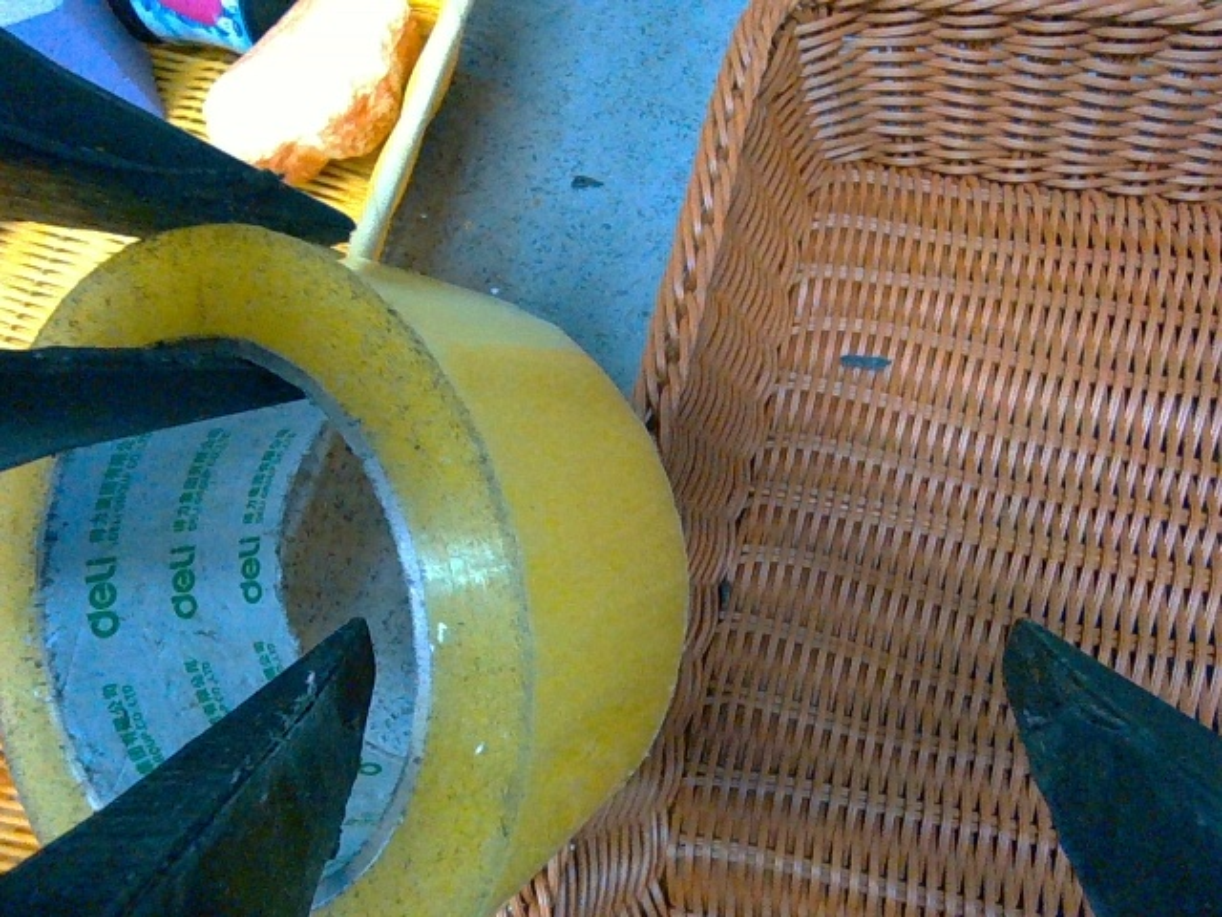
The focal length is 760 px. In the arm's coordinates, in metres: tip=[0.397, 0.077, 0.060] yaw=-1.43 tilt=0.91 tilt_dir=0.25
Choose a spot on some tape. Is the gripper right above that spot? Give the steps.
Tape: at (535, 495)
Where the gripper would land: (676, 649)
Error right in the image ≈ -0.014 m
Error up in the image ≈ 0.013 m
Image right, in the arm's axes = (cos(yaw), sin(yaw)) = (cos(-1.43), sin(-1.43)) = (0.140, -0.990)
Image up, in the arm's axes = (-sin(yaw), cos(yaw)) = (0.990, 0.140)
Move = error right · image right + error up · image up = -0.014 · (0.140, -0.990) + 0.013 · (0.990, 0.140) = (0.011, 0.016) m
Goal = tip + move = (0.397, 0.077) + (0.011, 0.016) = (0.408, 0.093) m
Distance to move = √(0.011² + 0.016²) = 0.019 m
Lined up (within 0.02 m)? 0.019 < 0.02, so yes
